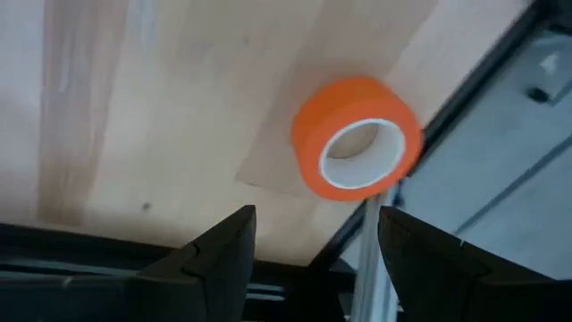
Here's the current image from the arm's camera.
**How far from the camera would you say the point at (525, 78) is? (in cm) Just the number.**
16.1

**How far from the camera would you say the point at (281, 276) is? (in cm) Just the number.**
22.6

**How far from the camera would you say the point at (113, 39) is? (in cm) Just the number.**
11.5

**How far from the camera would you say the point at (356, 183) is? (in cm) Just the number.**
15.6

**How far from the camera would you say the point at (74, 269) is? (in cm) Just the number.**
16.5

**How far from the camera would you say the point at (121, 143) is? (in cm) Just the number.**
14.4

